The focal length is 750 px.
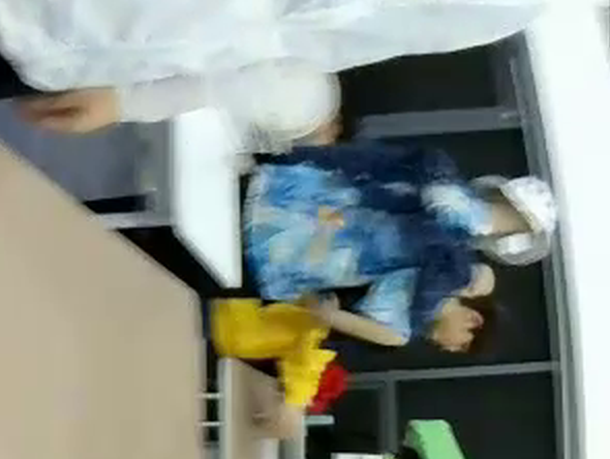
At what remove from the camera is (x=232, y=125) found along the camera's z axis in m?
1.833

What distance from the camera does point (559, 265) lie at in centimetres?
463.1

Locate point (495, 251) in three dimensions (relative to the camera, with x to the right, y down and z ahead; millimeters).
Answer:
(507, 56, 1955)

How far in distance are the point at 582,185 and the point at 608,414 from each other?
1440 millimetres

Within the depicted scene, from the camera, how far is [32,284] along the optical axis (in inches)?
24.66

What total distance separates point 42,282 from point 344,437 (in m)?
4.323

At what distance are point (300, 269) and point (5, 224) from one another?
4.941 feet

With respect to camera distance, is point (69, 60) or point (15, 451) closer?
point (15, 451)

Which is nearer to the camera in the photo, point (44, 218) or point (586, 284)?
point (44, 218)

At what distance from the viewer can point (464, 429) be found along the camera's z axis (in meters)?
4.666

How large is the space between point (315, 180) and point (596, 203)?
3165 mm

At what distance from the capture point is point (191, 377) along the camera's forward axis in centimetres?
120.4

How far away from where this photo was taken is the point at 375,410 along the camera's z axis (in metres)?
4.760

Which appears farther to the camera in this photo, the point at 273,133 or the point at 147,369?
the point at 273,133

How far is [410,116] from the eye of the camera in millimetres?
5095

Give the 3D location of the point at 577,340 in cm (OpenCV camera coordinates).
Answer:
(170.8, 67.1, 444.1)

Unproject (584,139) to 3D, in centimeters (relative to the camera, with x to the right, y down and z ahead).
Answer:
(184.2, -57.9, 469.2)

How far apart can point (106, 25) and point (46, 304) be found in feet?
0.879

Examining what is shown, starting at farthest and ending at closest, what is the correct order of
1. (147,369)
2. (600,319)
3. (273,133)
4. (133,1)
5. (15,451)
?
(600,319), (273,133), (147,369), (133,1), (15,451)

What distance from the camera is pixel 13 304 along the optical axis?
23.11 inches

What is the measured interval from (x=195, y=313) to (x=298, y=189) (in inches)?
32.79

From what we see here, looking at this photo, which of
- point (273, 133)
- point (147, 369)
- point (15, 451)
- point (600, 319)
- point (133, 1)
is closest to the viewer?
point (15, 451)

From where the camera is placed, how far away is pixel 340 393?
4818 millimetres
